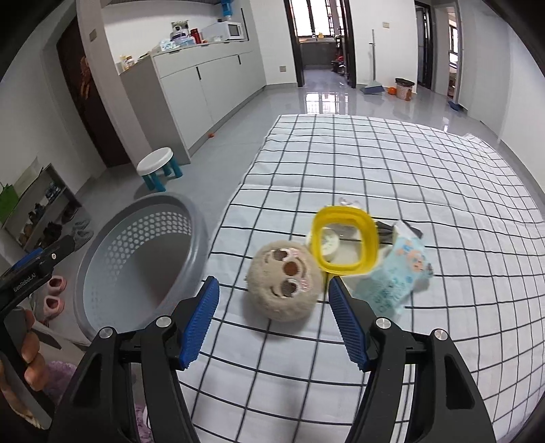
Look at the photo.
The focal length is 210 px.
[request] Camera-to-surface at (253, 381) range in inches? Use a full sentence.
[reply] From the viewpoint of this photo, the surface at (253, 381) is 5.9 in away.
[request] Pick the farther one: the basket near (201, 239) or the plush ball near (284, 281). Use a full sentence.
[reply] Between the basket near (201, 239) and the plush ball near (284, 281), the more distant from the lens is the basket.
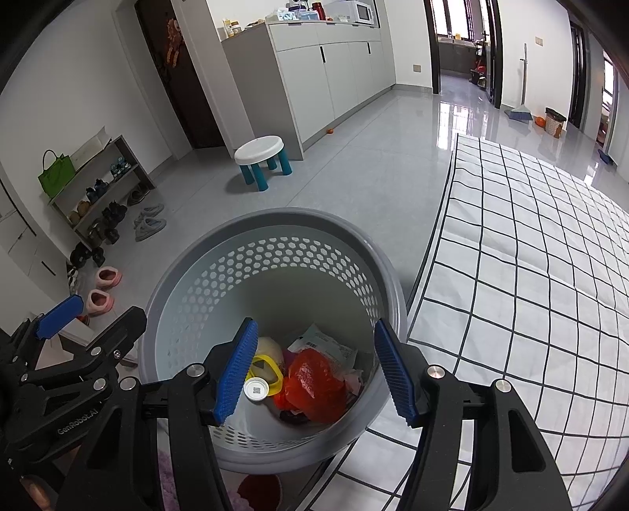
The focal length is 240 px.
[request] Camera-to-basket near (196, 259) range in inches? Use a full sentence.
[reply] From the viewpoint of this photo, the basket near (196, 259) is 10.6 in away.
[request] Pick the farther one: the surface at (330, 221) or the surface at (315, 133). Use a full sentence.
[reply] Between the surface at (330, 221) and the surface at (315, 133), the more distant from the lens is the surface at (315, 133).
